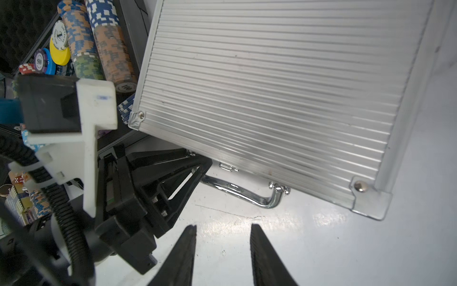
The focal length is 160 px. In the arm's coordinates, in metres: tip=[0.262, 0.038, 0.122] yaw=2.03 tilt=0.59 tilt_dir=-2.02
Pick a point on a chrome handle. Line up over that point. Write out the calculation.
Chrome handle: pixel (267, 203)
Going straight down, the gripper lands at: (258, 186)
Error right in the picture: about 0.011 m
Error up in the picture: about -0.018 m
Picture right, in the arm's axes = (cos(yaw), sin(yaw)) = (cos(2.03), sin(2.03)) = (-0.443, 0.896)
Picture up, in the arm's axes = (-sin(yaw), cos(yaw)) = (-0.896, -0.443)
Move = error right * picture right + error up * picture up = 0.011 * (-0.443, 0.896) + (-0.018) * (-0.896, -0.443) = (0.011, 0.018) m
New position = tip + move = (0.262, 0.038) + (0.011, 0.018) = (0.273, 0.056) m
Length of the move = sqrt(0.011^2 + 0.018^2) = 0.021 m
Lined up already (within 0.02 m)? 0.021 >= 0.02, so no
